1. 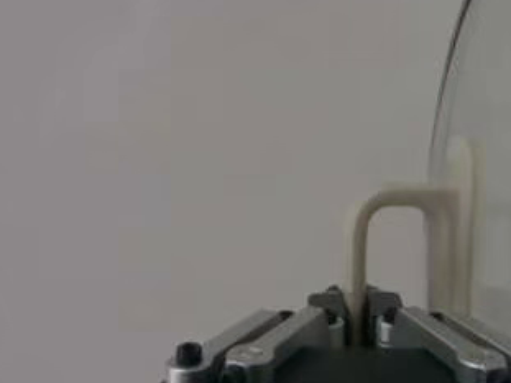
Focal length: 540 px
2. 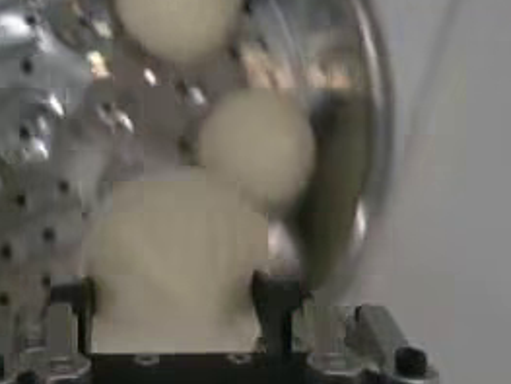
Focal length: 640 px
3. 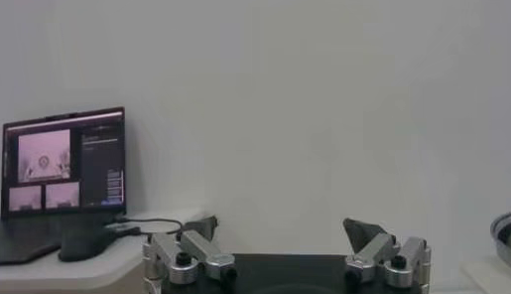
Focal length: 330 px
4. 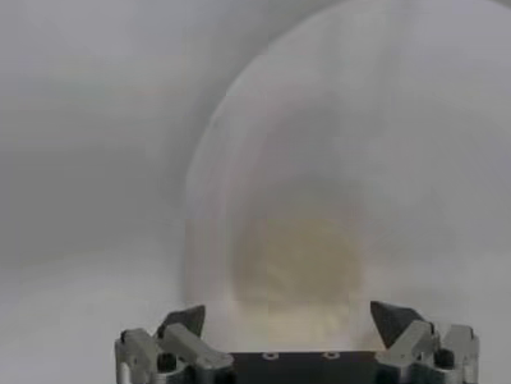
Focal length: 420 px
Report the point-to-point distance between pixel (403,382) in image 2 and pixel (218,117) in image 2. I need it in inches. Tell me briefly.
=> Straight line: 9.2 inches.
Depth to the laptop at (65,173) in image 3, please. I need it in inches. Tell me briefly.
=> Close to 31.7 inches.
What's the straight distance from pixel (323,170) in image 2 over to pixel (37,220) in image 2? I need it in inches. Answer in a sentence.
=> They're about 6.8 inches apart.
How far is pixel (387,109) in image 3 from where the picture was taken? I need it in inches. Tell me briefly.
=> Maybe 26.1 inches.
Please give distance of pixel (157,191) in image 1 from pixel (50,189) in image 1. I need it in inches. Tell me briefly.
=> ~4.9 inches
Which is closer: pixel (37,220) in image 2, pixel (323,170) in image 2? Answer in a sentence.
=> Pretty sure it's pixel (37,220) in image 2.
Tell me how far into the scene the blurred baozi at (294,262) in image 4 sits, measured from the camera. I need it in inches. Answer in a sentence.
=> That's 10.3 inches.
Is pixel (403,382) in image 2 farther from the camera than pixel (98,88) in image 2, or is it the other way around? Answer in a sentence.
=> I'd go with pixel (98,88) in image 2.
